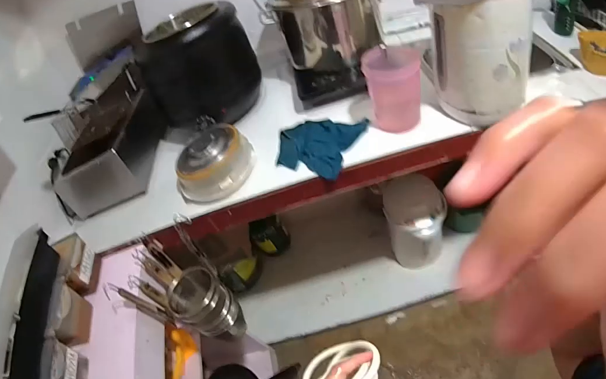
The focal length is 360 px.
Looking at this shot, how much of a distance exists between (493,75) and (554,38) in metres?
0.58

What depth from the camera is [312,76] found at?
3.258 feet

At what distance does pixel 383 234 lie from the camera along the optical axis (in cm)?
146.0

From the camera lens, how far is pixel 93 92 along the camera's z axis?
33.91 inches

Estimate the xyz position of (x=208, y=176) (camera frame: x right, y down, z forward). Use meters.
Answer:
(-0.213, -0.031, 0.786)

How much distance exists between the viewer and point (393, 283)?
1.41 m

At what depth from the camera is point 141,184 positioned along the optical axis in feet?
3.02

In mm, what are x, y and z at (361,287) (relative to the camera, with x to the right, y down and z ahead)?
(240, 410, 1447)

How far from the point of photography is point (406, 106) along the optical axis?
677mm

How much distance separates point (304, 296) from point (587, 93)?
4.312 feet

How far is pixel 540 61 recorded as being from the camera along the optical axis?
0.84 m

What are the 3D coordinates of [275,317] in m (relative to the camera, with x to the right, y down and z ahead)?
(-0.129, 0.537, 1.451)

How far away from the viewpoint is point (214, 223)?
2.826 ft

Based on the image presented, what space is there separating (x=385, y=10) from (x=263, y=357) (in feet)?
4.62

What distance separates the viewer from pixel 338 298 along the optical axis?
144.9 centimetres

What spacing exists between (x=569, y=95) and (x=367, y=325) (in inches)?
45.05
